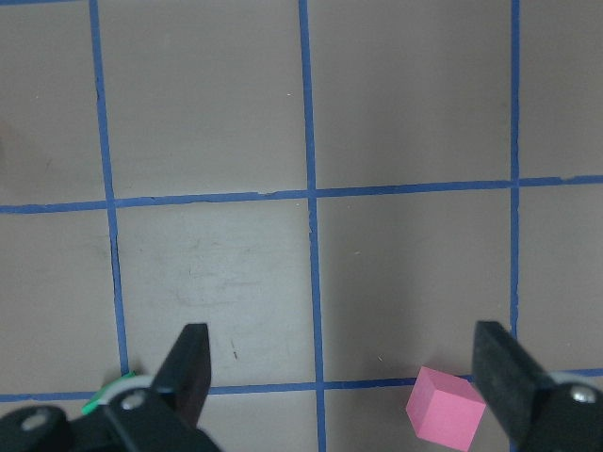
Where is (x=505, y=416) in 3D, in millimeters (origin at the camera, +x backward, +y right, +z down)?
(-120, 54, 52)

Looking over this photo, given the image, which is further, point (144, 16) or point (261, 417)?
point (261, 417)

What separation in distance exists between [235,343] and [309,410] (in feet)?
0.408

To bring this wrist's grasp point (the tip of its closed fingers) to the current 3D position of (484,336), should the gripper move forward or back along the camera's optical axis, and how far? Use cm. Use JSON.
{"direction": "back", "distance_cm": 2.5}

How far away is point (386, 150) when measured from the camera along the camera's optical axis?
512mm

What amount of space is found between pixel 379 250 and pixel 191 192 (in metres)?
0.231

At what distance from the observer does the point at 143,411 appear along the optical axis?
0.312ft

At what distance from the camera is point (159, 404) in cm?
9.9

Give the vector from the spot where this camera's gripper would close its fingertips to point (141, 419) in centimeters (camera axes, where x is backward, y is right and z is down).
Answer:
(6.7, -4.7, 0.2)

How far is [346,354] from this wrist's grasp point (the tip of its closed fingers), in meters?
0.397

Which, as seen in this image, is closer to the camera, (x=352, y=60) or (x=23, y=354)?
(x=352, y=60)

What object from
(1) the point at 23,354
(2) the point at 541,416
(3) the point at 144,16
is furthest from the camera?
(1) the point at 23,354

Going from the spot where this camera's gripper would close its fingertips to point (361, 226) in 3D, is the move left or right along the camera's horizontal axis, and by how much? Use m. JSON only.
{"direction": "right", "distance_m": 0.050}

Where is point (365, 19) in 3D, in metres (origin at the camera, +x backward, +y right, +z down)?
(-0.497, 0.063, -0.232)

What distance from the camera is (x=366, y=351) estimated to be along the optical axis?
0.536m

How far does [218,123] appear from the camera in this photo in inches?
20.01

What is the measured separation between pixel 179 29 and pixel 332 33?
17.3 cm

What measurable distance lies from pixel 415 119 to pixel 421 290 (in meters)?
0.202

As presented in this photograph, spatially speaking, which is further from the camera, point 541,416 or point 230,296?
point 230,296

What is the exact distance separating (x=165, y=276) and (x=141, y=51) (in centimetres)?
26.1

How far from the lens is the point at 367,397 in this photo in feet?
1.776

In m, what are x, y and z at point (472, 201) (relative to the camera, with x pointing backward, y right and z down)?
(-0.517, 0.192, -0.028)

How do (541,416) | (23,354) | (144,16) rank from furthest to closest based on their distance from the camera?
1. (23,354)
2. (144,16)
3. (541,416)

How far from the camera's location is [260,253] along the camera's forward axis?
52.4 cm

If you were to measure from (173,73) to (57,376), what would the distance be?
392 millimetres

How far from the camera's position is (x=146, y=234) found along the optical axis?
52.2cm

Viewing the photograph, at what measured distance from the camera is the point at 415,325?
0.532 metres
